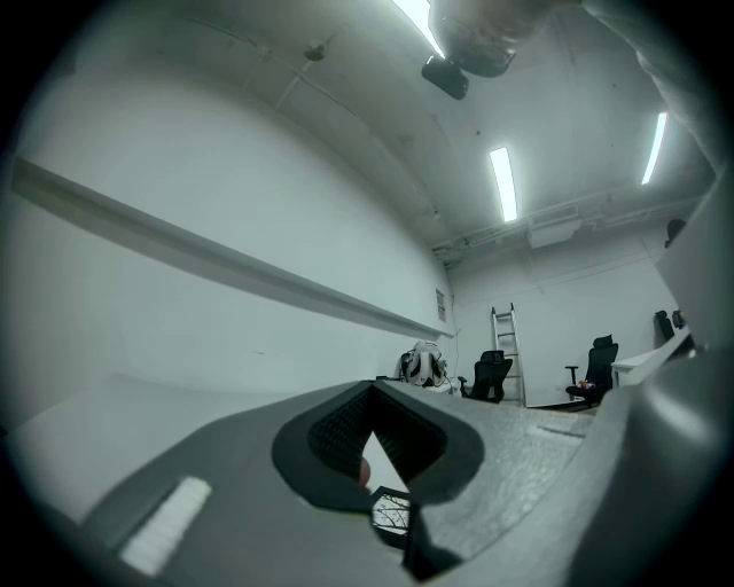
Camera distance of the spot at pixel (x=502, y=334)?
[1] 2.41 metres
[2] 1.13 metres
1

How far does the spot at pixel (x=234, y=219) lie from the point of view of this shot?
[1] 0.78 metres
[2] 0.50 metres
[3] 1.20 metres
1

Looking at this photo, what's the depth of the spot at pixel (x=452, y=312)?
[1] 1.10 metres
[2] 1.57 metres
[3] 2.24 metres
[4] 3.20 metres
4

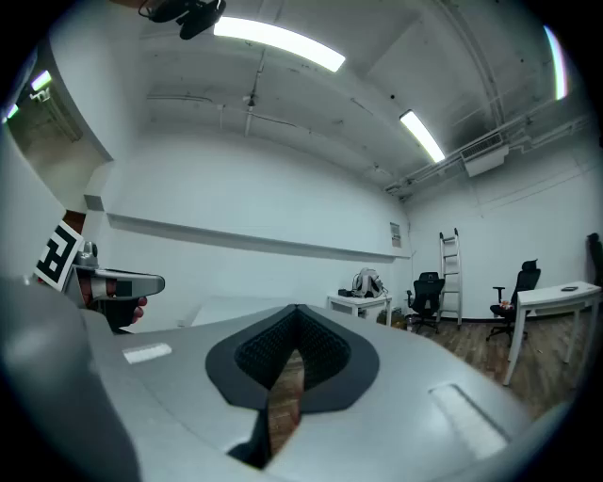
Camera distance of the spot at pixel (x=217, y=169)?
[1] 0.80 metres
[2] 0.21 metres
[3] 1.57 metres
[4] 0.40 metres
3

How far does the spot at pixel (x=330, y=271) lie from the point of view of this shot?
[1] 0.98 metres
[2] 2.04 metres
2

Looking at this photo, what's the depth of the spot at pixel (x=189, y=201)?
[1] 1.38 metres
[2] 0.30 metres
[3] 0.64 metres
1

